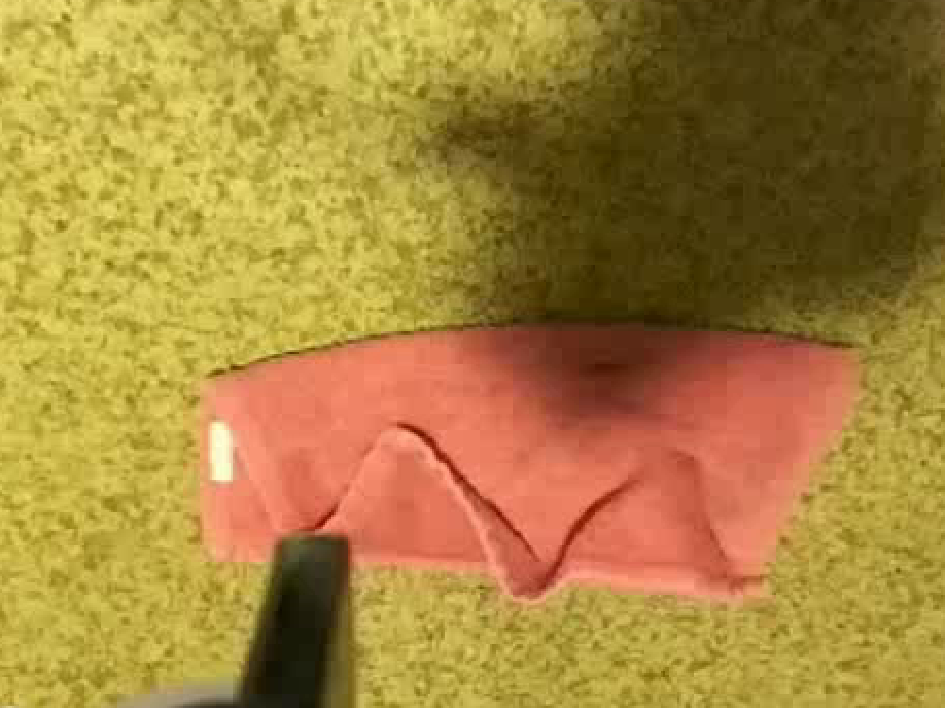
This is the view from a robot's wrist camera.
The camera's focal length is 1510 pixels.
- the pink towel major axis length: 26 centimetres
